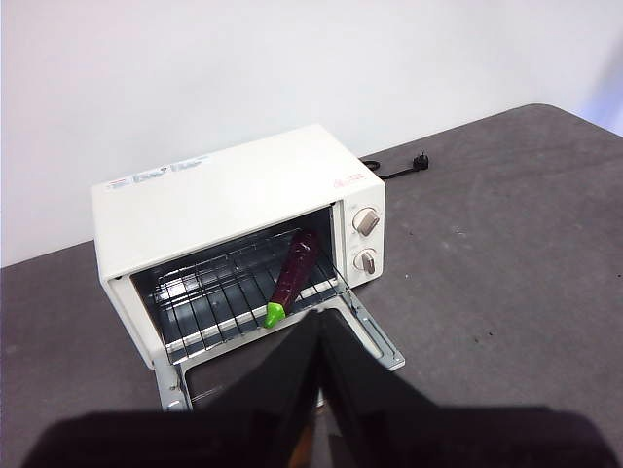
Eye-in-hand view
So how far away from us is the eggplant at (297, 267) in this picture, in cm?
Roughly 60 cm

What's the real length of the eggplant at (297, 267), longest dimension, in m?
Roughly 0.14 m

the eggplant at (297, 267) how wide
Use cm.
Roughly 3 cm

